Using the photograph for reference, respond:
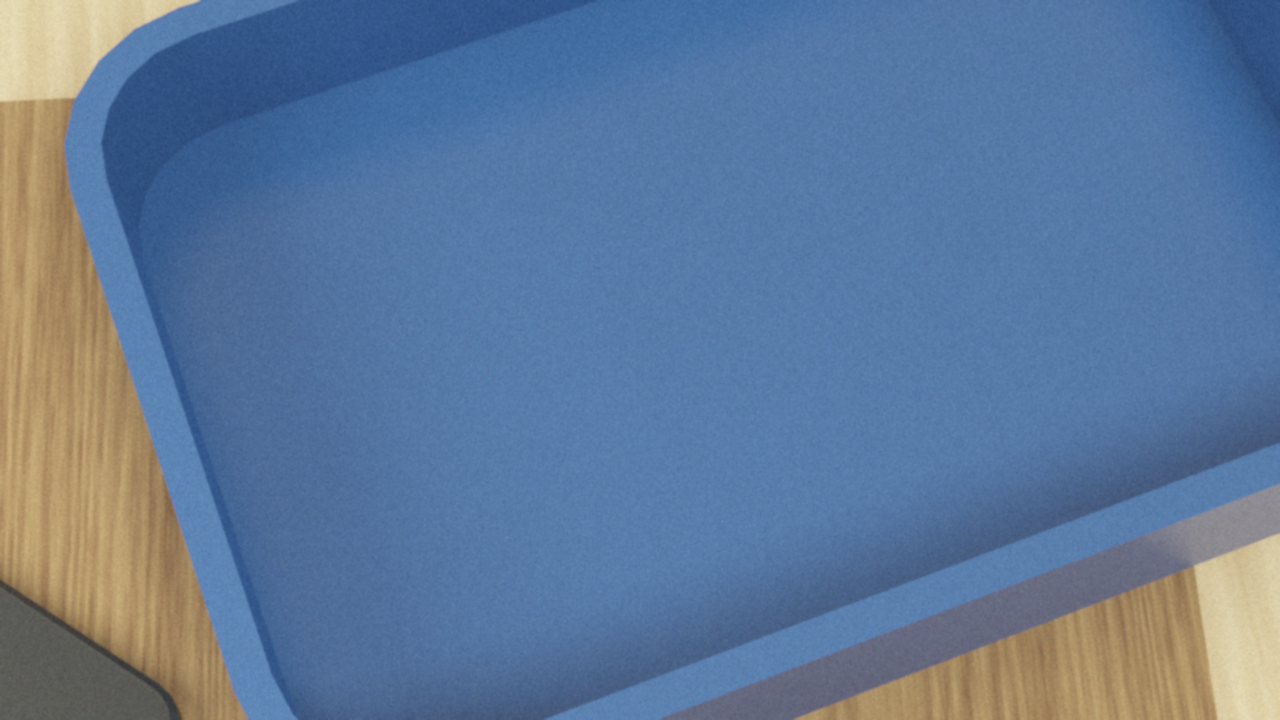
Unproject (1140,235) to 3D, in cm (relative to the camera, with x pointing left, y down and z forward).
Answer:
(-11.0, -2.7, 51.7)

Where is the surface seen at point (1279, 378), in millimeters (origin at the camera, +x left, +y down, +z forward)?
(-137, 4, 503)

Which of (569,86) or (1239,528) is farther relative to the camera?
(569,86)

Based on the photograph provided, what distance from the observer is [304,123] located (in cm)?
52.8

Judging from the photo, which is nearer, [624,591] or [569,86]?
[624,591]

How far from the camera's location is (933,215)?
519 mm

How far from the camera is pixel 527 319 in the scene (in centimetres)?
50.9

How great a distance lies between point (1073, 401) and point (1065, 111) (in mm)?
70

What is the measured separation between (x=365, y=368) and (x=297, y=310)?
2.1cm

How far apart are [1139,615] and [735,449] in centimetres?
9.0

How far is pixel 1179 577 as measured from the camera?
0.489 metres

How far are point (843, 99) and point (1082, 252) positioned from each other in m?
0.064

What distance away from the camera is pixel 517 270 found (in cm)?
51.3

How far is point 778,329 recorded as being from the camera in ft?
1.666

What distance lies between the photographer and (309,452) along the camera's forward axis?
19.56 inches

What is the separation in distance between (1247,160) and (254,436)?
0.744 ft

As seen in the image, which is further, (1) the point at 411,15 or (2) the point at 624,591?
(1) the point at 411,15

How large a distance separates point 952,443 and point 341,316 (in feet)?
0.440

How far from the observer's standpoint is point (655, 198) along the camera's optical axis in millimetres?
520

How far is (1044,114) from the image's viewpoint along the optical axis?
52.8 centimetres

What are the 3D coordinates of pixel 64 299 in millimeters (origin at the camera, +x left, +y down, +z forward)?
(126, -13, 514)
